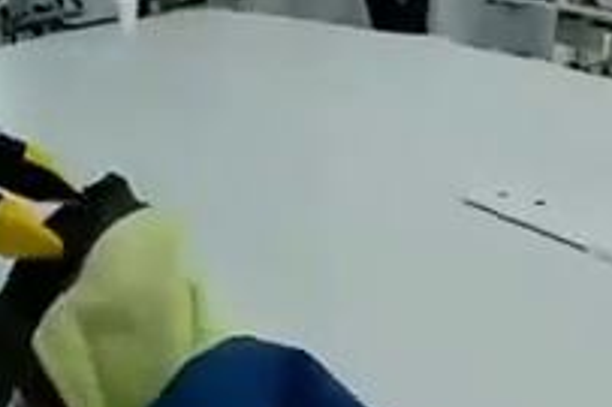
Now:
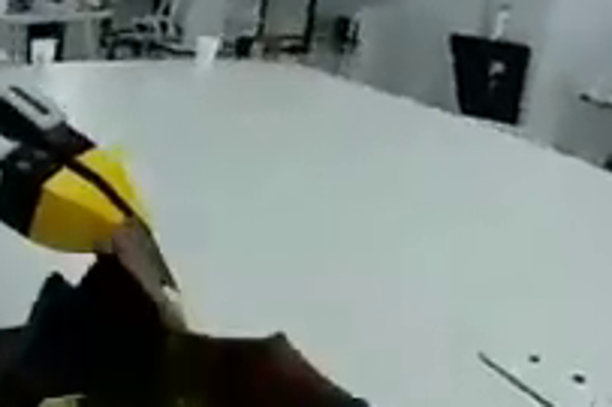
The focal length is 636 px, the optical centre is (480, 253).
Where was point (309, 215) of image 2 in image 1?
[276, 124]
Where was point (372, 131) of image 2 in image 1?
[304, 53]
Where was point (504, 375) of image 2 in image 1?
[480, 207]
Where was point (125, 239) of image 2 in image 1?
moved
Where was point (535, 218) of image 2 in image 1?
[470, 101]
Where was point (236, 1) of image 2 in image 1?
out of view
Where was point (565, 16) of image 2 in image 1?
out of view
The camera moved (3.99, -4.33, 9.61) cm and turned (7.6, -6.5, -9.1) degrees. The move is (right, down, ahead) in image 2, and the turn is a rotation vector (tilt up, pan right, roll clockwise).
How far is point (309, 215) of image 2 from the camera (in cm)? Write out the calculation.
Match in image 1: (276, 124)
Lens distortion: too large to triangulate
Depth ≈ 62.5 cm
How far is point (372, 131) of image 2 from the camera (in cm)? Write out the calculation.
Match in image 1: (304, 53)
Lens distortion: too large to triangulate
Depth ≈ 107.0 cm
